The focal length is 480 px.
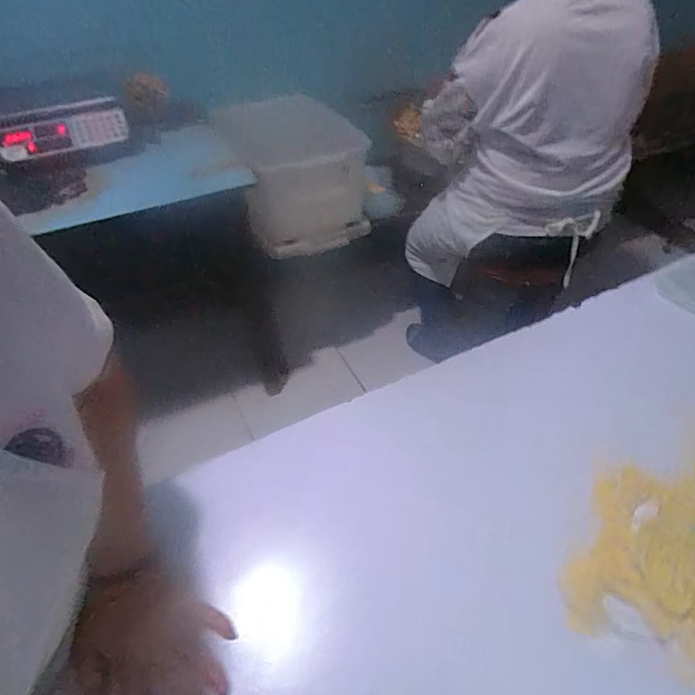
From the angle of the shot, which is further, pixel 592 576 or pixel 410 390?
pixel 410 390

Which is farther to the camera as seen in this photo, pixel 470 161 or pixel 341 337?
pixel 341 337

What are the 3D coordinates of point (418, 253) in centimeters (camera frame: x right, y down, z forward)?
(22.2, -29.3, 148.4)

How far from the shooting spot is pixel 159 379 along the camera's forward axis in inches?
60.68

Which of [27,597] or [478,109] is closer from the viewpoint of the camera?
[27,597]

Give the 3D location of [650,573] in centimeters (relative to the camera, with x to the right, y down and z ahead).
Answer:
(30.0, 22.4, 47.2)

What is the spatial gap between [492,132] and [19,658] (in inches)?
43.98

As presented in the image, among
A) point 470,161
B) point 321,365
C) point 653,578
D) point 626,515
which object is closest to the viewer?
point 653,578

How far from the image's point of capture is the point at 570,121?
0.98 metres

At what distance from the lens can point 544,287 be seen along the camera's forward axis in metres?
1.37

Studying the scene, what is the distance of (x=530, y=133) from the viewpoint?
39.04 inches

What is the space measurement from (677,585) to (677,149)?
116.3cm

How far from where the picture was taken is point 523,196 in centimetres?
109.5

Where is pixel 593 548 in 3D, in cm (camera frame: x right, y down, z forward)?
(25.6, 20.8, 49.5)

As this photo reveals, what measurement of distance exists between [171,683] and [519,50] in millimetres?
1116

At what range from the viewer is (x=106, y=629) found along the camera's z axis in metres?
0.44

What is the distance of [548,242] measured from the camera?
114.4 centimetres

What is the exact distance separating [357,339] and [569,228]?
94.1 centimetres

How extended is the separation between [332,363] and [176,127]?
2.980 feet

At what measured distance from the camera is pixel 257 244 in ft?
4.59

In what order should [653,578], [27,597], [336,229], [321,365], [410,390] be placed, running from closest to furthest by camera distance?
1. [27,597]
2. [653,578]
3. [410,390]
4. [336,229]
5. [321,365]

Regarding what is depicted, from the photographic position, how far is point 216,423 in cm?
156.8

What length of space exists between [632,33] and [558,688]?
109.8 cm
